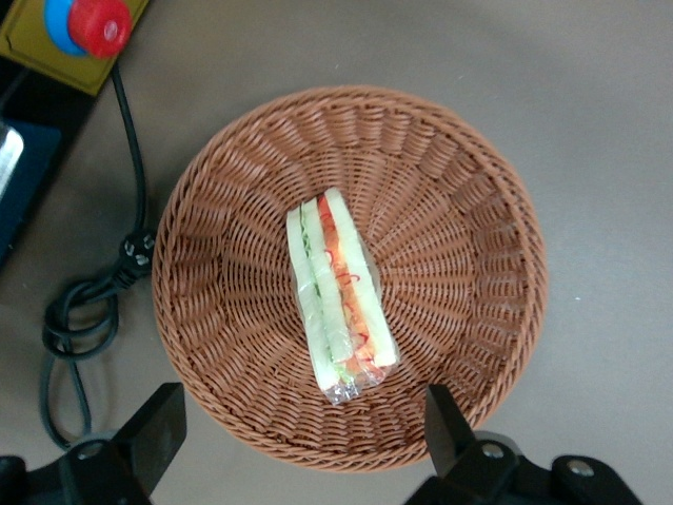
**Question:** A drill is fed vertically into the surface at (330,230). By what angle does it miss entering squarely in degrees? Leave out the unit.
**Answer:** 47

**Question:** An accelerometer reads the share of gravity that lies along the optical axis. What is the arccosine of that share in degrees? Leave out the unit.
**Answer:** 6

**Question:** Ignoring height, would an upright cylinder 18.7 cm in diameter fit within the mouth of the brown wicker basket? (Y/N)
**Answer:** Y.

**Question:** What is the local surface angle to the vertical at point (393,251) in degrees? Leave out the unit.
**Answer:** 85

